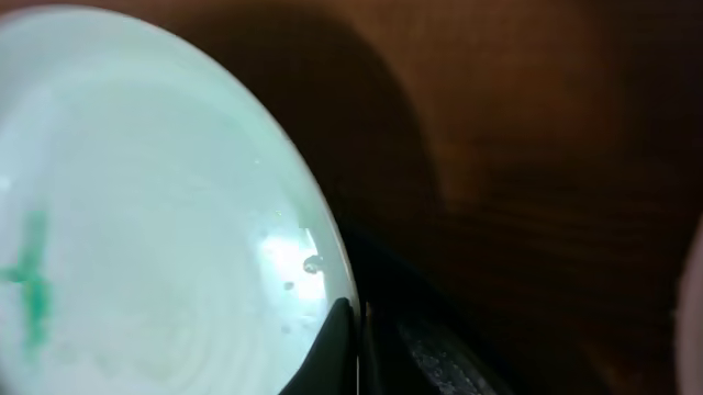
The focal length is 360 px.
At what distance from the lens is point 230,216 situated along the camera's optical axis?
0.116 meters

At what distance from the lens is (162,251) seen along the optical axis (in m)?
0.126

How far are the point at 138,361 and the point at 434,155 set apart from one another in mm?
134

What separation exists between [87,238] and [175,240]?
0.044 m

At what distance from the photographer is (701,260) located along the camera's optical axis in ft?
0.316

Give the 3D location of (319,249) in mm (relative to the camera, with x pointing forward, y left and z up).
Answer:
(106, 9, -16)

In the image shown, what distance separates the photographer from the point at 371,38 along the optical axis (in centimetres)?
13.3

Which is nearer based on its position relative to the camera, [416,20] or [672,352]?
[672,352]

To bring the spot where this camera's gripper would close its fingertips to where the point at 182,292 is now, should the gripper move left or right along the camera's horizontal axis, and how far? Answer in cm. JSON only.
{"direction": "left", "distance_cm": 5.8}

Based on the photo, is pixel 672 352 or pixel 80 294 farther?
pixel 80 294

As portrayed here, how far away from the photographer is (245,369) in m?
0.120

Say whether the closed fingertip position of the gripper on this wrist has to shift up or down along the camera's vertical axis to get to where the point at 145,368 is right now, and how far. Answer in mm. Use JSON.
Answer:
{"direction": "down", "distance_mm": 30}

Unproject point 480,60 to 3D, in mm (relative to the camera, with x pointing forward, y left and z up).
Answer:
(120, -45, 46)

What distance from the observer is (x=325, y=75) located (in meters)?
0.137

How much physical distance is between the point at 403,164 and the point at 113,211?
0.354ft

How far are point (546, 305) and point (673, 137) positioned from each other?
60 millimetres

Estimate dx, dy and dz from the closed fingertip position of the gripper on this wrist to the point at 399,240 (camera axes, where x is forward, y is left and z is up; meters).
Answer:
(0.028, -0.018, 0.019)

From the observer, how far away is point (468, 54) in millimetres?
122

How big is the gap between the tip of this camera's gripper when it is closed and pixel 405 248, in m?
0.037

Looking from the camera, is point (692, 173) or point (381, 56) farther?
point (381, 56)

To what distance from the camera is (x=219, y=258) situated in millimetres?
119

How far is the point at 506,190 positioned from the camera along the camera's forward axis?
0.113m

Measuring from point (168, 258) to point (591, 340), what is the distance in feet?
0.450

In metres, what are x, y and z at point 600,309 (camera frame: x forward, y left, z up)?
(0.102, -0.073, -0.033)

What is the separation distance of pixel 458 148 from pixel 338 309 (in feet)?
0.224
